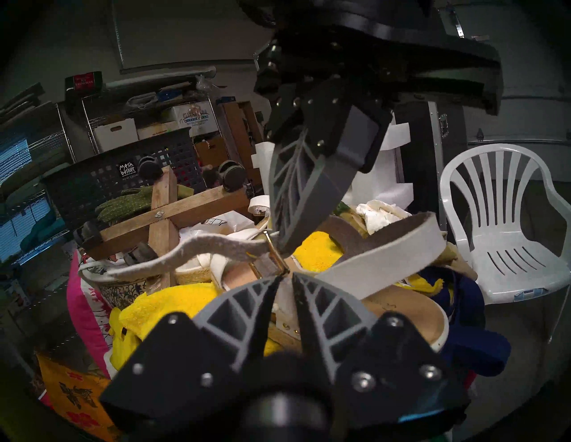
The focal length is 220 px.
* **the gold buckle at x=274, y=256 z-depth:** 123mm
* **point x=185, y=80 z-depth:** 2023mm
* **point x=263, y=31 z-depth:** 2850mm
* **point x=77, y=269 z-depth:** 644mm
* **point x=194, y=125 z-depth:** 2078mm
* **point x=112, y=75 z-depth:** 1751mm
